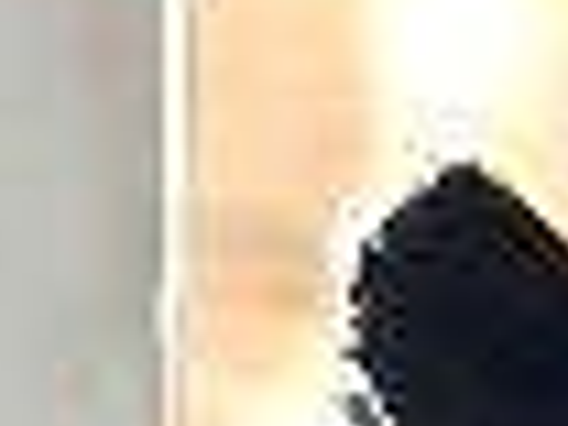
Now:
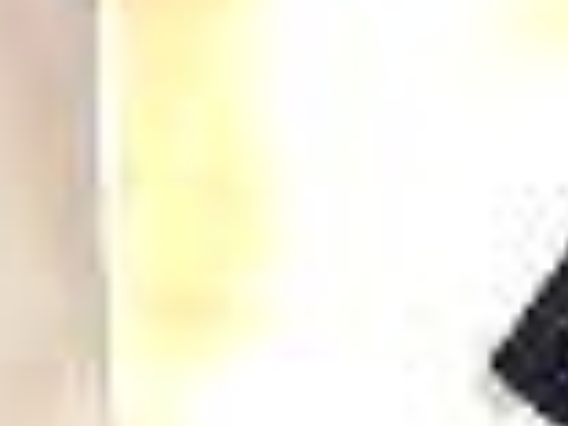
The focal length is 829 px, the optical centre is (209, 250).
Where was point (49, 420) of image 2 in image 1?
[87, 422]
